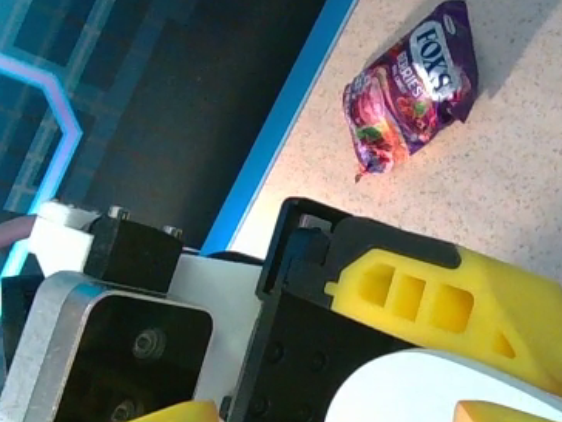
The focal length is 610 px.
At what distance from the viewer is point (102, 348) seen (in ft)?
0.464

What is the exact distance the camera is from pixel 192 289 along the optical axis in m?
0.183

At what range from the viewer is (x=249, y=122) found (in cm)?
77.1

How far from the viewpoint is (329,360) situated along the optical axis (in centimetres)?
18.5

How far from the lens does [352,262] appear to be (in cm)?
15.9

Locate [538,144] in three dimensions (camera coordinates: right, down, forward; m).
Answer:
(0.212, -0.055, 0.483)

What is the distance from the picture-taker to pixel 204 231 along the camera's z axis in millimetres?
808

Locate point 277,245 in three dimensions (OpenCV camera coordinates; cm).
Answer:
(-0.1, 1.1, 19.1)

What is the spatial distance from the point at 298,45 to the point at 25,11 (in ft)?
1.034

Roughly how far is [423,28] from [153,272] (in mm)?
472

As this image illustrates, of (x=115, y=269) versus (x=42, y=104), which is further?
(x=42, y=104)

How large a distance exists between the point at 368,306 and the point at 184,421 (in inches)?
3.08

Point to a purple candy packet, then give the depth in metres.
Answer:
[414, 90], 0.544 metres

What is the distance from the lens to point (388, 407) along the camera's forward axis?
0.120m

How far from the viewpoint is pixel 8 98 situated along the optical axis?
2.005ft

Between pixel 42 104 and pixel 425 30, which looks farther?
pixel 42 104

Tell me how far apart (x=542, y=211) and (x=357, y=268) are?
0.363m

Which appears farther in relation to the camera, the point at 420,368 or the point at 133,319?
the point at 133,319
